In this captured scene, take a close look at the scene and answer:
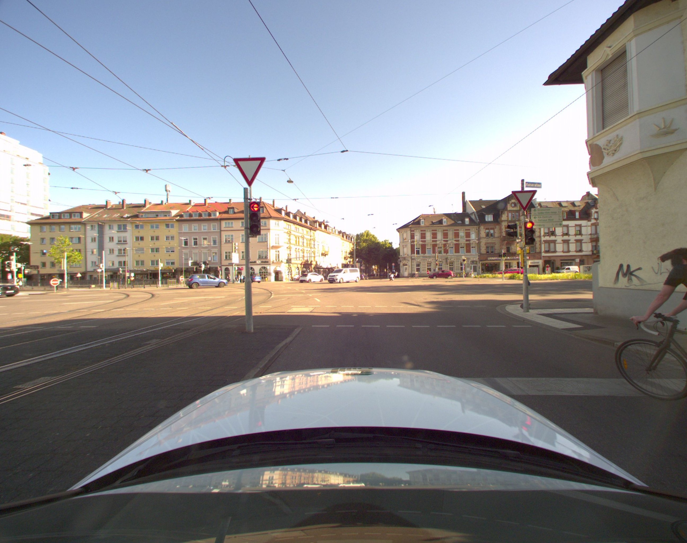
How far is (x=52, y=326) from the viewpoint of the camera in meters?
7.47

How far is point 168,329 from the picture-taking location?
21.8ft

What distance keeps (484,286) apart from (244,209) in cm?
2012

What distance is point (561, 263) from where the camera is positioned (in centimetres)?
5686

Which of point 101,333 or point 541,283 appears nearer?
point 101,333

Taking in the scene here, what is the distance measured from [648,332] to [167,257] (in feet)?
234

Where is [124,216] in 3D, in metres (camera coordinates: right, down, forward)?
(-52.28, -12.25, 60.04)

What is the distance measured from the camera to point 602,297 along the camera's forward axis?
7.43 m

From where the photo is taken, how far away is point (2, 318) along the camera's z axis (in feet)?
31.5

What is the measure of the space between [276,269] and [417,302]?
50.0m

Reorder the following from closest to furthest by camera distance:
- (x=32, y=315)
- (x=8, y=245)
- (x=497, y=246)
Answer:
(x=32, y=315) → (x=497, y=246) → (x=8, y=245)

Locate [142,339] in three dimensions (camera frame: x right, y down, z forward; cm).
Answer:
(-445, 149, 557)

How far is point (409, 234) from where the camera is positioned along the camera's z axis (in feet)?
189

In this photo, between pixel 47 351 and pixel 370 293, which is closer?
pixel 47 351

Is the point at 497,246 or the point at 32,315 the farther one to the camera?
the point at 497,246

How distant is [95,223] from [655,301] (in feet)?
274

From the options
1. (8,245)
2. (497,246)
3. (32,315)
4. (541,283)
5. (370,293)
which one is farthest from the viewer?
(8,245)

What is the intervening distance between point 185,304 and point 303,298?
5.63m

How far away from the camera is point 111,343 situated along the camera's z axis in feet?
17.8

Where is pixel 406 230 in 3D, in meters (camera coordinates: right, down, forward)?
(13.10, -8.79, 58.26)

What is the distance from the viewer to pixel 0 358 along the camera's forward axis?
453 centimetres

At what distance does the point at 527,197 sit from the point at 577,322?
4433mm

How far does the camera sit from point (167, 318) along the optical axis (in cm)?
843
